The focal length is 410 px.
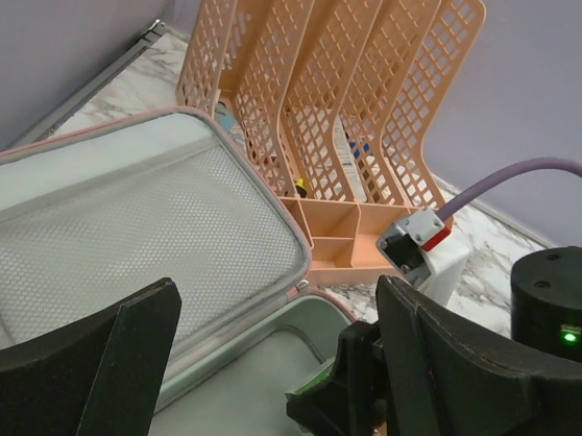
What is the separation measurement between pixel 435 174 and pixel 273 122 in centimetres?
42.1

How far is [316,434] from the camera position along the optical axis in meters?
0.29

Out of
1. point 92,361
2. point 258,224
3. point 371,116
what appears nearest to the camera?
point 92,361

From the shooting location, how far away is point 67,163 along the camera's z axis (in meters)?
0.34

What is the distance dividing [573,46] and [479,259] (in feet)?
1.11

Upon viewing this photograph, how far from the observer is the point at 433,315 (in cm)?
10.0

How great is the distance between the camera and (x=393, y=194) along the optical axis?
21.13 inches

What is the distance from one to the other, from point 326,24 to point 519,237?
540 millimetres

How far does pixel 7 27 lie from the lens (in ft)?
1.24

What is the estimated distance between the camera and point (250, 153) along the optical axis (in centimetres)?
55.2

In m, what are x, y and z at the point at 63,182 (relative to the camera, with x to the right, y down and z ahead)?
(-0.179, -0.028, 0.323)

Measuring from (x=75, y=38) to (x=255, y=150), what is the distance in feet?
0.80

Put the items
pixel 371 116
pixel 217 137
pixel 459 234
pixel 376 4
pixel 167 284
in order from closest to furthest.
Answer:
pixel 167 284 < pixel 217 137 < pixel 376 4 < pixel 371 116 < pixel 459 234

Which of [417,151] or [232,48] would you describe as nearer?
[232,48]

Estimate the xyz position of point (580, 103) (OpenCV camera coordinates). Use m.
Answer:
(0.454, -0.179, 0.636)

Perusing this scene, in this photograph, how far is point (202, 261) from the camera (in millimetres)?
341

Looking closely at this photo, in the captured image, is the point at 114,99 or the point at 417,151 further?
the point at 417,151

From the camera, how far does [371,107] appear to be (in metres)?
0.59

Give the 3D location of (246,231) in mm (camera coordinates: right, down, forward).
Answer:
(-40, 12, 371)

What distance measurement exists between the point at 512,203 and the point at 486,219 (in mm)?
83

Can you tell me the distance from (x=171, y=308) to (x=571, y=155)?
779mm

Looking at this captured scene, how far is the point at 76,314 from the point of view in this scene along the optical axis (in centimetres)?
28.6

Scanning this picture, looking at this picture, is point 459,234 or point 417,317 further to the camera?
point 459,234
